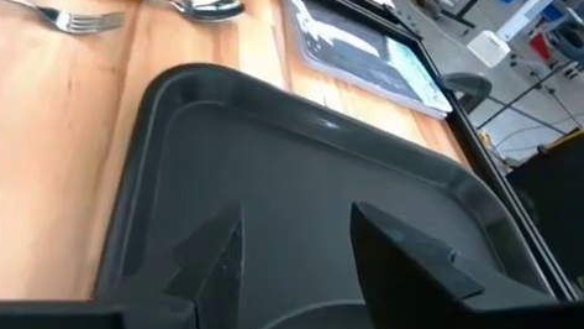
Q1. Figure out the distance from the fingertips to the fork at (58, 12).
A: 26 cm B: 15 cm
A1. A

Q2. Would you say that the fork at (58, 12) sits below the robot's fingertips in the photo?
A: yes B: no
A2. B

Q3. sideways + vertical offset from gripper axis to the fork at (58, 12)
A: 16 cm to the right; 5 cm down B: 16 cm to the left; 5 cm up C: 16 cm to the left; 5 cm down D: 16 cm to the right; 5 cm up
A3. B

